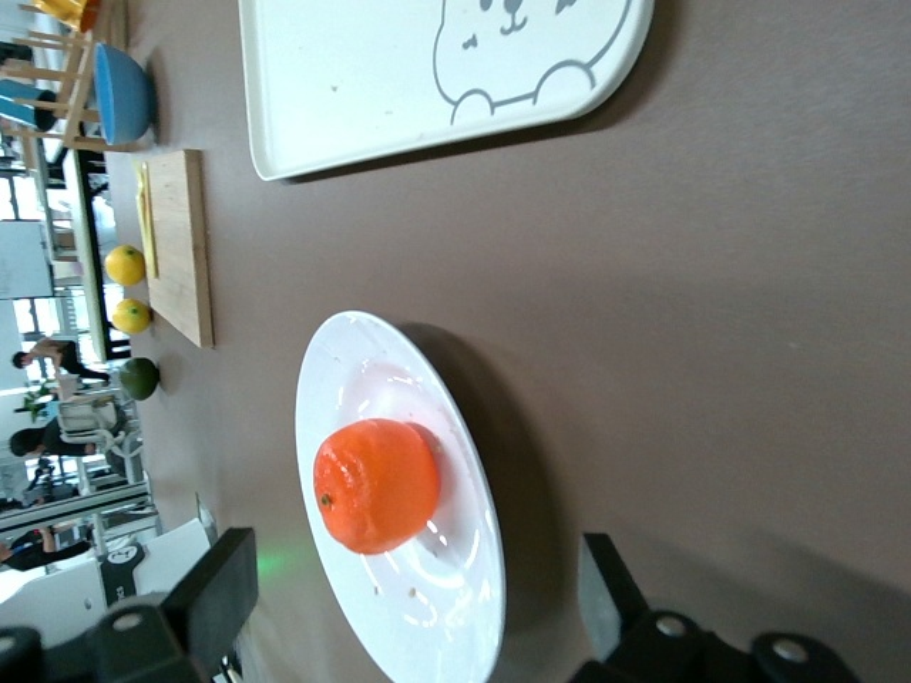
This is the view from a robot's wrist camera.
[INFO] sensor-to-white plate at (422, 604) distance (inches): 13.5
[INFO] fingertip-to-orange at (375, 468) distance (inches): 5.0
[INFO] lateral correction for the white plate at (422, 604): left
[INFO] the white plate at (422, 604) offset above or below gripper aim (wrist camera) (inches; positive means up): -4.8
